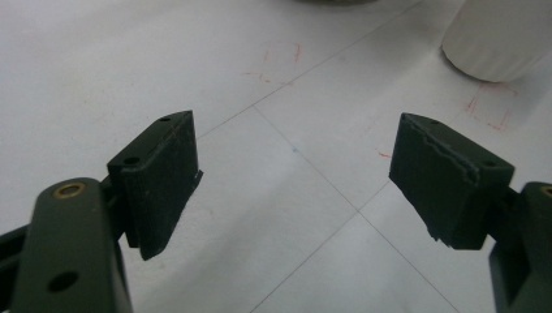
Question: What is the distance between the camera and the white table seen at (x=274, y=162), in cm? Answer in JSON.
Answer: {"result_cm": 16.6}

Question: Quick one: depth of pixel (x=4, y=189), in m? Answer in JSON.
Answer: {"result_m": 0.149}

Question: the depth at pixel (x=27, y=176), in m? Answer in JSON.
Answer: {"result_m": 0.153}

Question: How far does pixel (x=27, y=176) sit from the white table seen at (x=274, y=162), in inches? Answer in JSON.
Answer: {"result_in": 5.3}

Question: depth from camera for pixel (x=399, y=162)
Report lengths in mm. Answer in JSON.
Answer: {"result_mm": 103}

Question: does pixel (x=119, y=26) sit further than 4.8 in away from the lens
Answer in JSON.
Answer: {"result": true}

